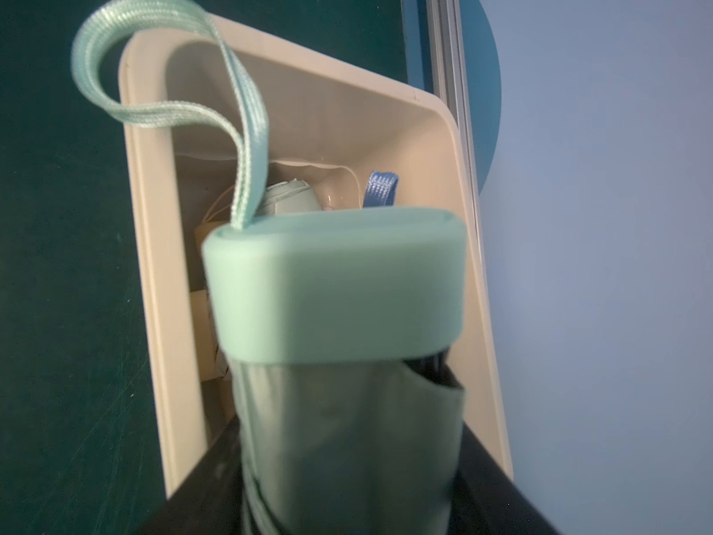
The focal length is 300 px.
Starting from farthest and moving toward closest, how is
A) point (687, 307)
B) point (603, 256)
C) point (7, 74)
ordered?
point (603, 256) > point (687, 307) > point (7, 74)

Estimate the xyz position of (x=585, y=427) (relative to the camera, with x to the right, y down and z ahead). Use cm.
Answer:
(21.6, 14.1, 30.7)

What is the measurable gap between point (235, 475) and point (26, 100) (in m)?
0.26

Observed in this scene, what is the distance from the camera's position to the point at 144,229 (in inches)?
3.60

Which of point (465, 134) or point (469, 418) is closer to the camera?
point (469, 418)

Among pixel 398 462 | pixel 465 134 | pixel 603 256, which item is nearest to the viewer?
pixel 398 462

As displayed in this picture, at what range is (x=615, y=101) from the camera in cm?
29.8

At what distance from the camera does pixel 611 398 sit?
0.29 meters

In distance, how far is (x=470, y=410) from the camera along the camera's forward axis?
252 mm

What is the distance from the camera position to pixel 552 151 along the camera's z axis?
335 mm

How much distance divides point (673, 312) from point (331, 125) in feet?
1.02

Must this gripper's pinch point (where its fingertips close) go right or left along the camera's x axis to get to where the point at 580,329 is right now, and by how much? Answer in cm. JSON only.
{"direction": "right", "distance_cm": 22.5}

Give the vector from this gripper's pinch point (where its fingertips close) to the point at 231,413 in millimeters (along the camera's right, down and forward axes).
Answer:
(-54, 18, 46)

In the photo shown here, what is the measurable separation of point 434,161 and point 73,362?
11.03 inches

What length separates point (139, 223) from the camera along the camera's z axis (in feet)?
0.30

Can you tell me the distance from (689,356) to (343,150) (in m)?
0.32

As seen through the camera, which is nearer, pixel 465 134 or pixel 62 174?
pixel 62 174

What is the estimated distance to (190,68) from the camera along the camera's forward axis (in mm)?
112

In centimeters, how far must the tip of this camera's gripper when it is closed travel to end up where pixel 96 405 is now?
19.0

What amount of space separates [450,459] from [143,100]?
0.13m

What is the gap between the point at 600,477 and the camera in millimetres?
299

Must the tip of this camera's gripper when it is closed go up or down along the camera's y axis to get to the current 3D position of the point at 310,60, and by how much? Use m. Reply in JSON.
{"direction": "up", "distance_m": 0.139}

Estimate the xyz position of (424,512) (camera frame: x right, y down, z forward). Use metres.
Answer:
(0.014, 0.049, 0.067)

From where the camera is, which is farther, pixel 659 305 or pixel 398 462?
pixel 659 305

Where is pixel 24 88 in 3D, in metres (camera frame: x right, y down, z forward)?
(-0.214, -0.107, 0.172)

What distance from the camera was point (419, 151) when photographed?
229 mm

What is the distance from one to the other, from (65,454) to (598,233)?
1.484ft
